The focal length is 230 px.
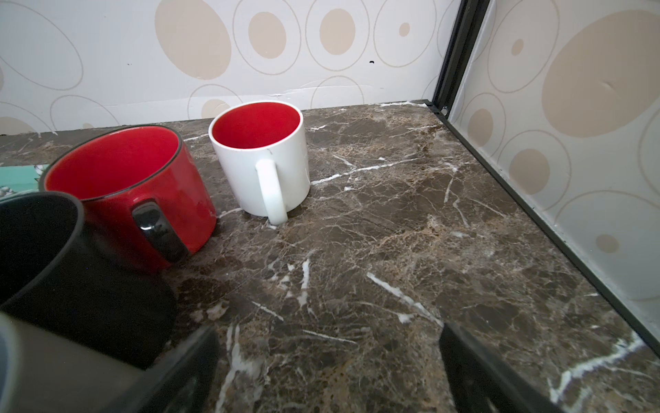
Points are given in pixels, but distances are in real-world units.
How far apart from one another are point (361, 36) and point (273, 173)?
31.9 cm

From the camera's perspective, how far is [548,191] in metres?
0.290

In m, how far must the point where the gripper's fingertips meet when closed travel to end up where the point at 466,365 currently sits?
0.050

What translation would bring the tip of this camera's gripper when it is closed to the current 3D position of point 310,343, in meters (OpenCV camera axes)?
(-0.013, 0.042, 0.069)

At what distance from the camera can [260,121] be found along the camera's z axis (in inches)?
9.48

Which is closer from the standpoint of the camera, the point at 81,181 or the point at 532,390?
the point at 532,390

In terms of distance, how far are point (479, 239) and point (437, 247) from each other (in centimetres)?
4.3

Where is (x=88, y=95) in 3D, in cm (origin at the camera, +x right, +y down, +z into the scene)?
(-39.8, -16.8, 37.9)

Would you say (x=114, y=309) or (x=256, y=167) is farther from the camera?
(x=256, y=167)

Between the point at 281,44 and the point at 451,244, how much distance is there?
0.371 metres

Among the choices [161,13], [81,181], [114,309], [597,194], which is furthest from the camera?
[161,13]

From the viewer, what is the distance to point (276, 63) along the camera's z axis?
389mm

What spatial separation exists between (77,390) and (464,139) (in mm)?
474

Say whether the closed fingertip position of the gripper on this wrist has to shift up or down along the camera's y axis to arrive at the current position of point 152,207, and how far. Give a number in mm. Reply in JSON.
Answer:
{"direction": "up", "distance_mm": 49}

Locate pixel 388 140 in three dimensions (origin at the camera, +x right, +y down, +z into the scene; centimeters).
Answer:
(8.3, -8.5, 33.1)

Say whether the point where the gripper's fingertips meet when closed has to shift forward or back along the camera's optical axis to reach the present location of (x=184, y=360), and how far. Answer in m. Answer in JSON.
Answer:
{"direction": "back", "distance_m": 0.021}

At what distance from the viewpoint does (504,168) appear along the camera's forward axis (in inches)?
13.78

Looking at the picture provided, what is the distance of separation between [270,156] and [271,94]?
0.285m

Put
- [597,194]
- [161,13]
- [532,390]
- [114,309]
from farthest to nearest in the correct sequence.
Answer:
1. [161,13]
2. [597,194]
3. [114,309]
4. [532,390]

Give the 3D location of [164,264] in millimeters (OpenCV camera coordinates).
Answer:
(-138, 46, 191)

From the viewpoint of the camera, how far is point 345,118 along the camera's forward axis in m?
0.376

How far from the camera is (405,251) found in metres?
0.211

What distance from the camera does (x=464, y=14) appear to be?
13.94 inches

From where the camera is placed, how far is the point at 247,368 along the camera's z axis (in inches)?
6.09

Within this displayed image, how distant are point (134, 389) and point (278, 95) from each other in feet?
1.412

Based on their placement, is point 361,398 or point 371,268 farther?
point 371,268

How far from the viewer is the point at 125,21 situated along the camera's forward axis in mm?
328
